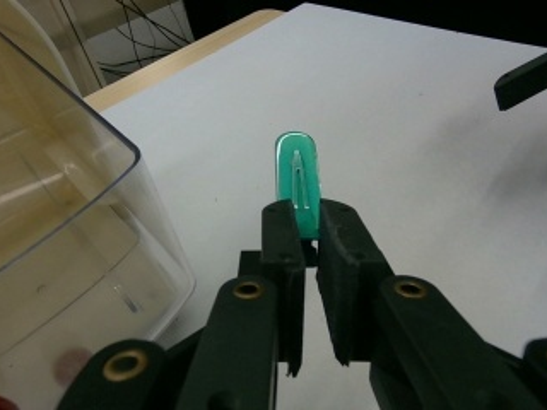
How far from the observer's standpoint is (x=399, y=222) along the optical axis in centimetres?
27.2

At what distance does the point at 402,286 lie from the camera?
7.1 centimetres

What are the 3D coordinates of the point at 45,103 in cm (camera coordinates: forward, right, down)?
(17.5, -10.8, -4.8)

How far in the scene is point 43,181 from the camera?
28.4 cm

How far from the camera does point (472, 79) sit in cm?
38.8

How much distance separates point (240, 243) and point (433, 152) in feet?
0.603

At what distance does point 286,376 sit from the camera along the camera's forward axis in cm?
20.6

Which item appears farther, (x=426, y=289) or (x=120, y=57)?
(x=120, y=57)

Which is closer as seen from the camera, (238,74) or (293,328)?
(293,328)

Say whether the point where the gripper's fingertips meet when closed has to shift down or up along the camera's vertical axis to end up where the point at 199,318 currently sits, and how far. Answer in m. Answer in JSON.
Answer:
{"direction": "down", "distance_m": 0.065}

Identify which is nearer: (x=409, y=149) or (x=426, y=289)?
(x=426, y=289)

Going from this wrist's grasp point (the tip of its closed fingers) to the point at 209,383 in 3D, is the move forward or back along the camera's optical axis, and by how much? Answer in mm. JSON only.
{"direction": "back", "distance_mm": 63}

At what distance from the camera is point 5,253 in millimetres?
267

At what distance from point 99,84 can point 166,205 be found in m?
1.563

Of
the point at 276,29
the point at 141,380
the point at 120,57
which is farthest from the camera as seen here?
the point at 120,57

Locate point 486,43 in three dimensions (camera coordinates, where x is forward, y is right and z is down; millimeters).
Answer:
(436, 253, -192)

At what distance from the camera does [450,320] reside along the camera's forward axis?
0.061m

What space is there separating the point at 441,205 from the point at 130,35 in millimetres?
1694

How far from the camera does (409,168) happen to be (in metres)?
0.309

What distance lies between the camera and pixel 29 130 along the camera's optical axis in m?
0.256

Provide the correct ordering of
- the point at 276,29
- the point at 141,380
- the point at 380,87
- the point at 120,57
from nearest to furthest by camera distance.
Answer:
the point at 141,380, the point at 380,87, the point at 276,29, the point at 120,57

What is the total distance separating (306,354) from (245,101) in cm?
28.4

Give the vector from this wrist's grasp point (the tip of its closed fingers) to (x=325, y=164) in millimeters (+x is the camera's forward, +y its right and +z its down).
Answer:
(210, 35, -43)

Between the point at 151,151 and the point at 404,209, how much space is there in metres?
0.241

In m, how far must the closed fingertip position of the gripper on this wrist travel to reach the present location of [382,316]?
0.048

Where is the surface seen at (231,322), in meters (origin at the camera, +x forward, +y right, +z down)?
(0.063, -0.007, 0.020)
